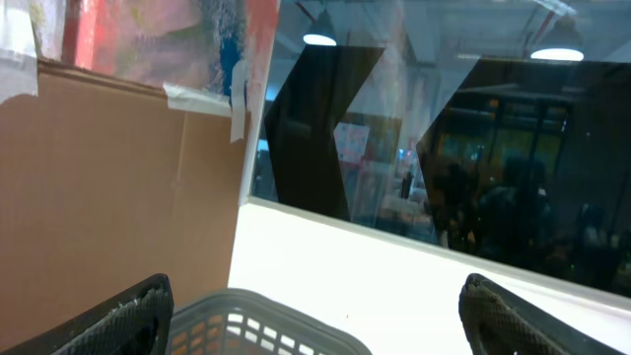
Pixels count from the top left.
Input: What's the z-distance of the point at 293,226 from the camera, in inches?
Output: 32.1
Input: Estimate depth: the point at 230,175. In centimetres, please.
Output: 79.2
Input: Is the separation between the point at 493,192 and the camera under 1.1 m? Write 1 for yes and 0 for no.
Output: 1
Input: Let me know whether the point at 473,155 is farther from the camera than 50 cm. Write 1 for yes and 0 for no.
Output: 1
